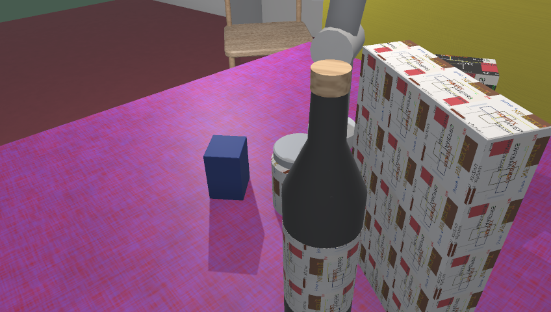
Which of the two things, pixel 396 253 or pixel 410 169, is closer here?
pixel 410 169

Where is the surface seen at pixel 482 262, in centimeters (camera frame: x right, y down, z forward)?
(17.7, 9.1, 34.4)

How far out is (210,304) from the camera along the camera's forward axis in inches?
18.86

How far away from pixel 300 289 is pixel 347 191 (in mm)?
125

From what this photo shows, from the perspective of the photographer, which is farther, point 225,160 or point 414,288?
point 225,160

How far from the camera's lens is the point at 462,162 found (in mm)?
288

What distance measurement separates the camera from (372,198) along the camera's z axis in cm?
44.4

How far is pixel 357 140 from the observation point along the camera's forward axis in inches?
17.92

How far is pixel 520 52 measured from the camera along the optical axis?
83.4cm

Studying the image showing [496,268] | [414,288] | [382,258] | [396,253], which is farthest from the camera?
[496,268]

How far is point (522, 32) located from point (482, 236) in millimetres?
677

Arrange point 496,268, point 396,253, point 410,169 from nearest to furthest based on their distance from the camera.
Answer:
point 410,169
point 396,253
point 496,268

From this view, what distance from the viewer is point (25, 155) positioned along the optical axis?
749mm

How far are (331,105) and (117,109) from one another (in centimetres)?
70.9

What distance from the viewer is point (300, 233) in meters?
0.350

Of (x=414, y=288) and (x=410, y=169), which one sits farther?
(x=414, y=288)

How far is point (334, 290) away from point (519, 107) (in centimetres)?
22.5

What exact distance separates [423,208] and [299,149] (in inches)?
9.12

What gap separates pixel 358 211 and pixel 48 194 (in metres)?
0.541

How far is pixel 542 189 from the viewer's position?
0.633m

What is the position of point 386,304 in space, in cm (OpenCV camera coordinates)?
(12.7, 16.9, 45.8)

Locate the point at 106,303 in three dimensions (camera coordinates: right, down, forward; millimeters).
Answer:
(-203, 178, 483)

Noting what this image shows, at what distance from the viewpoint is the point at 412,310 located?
401 millimetres
